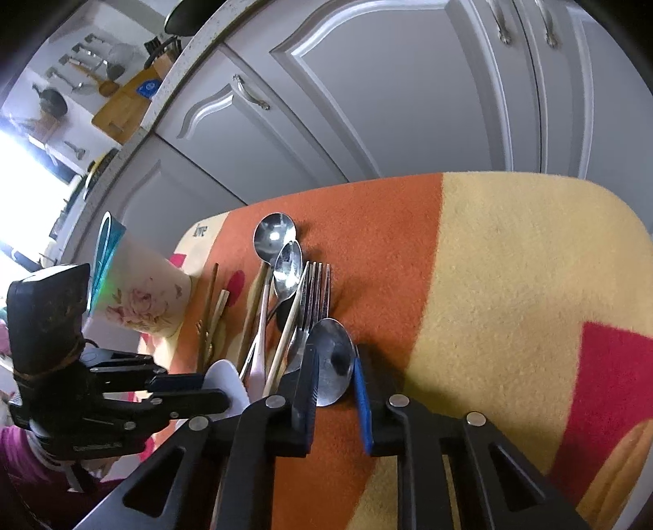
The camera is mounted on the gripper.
depth reading for the cloth @ column 510, row 265 (centimeters) = 10.1
depth reading for the floral cup @ column 139, row 294 (centimeters) = 21.5
depth reading for the steel spoon @ column 332, row 359 (centimeters) = 12.1
depth reading for the surface at column 212, row 310 (centimeters) = 22.9
